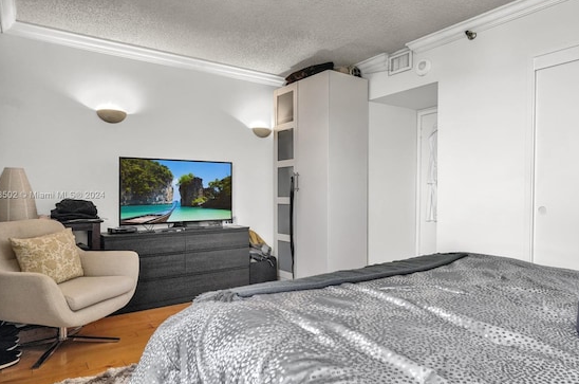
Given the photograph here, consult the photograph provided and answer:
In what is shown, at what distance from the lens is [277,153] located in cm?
486

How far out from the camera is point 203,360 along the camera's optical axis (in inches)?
47.0

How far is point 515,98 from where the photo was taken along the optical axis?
295cm

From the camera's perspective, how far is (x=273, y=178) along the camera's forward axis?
490 cm

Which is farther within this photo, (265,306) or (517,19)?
(517,19)

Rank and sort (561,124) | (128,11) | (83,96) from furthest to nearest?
(83,96) → (128,11) → (561,124)

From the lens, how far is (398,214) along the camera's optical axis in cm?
449

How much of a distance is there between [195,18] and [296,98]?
1.54 meters

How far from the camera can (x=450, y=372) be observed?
0.85 meters

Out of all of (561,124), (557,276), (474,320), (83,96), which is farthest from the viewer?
(83,96)

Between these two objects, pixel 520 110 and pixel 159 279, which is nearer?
pixel 520 110

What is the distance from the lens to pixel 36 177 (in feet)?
11.7

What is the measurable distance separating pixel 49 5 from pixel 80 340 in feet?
8.80

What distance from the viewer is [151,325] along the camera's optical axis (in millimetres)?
3242

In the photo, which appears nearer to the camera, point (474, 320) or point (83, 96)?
point (474, 320)

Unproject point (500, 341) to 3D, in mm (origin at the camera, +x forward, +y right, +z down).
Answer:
(1053, 614, 434)

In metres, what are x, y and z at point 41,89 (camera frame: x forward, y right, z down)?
(3.62, -2.31, -0.96)

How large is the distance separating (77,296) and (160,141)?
2.07 m

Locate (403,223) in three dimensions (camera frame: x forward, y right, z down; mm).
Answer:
(4511, 1396, 390)

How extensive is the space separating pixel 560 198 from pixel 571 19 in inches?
51.7

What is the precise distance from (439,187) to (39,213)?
12.4 feet

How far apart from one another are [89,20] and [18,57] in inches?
29.9

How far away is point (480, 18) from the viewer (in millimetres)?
3155
